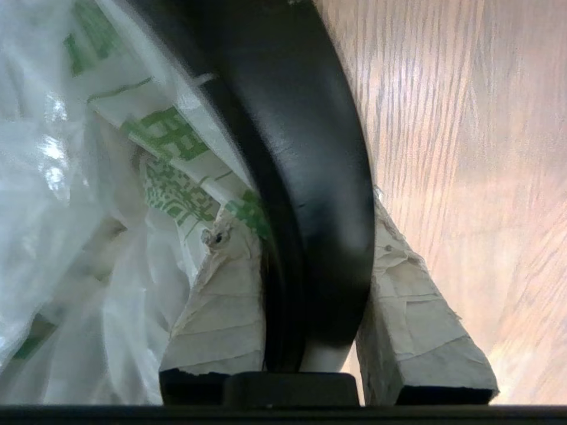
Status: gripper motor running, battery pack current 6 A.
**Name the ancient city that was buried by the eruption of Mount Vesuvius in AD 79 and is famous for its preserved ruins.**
Pompeii was buried by the eruption of Mount Vesuvius in AD 79.

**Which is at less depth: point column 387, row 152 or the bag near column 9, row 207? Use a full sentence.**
Between point column 387, row 152 and the bag near column 9, row 207, the lens is nearest to the bag near column 9, row 207.

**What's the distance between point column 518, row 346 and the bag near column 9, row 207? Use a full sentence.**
The real-world distance between point column 518, row 346 and the bag near column 9, row 207 is approximately 31.7 inches.

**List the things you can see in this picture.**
There is a curved, dark, glossy rim, crumpled plastic with printing on it, a wood-grain surface, and two gripper fingers wrapped in worn tape.

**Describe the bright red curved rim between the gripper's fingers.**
The curved rim between the fingers is black, not red.

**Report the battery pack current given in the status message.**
6 A.

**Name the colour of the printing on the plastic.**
Green.

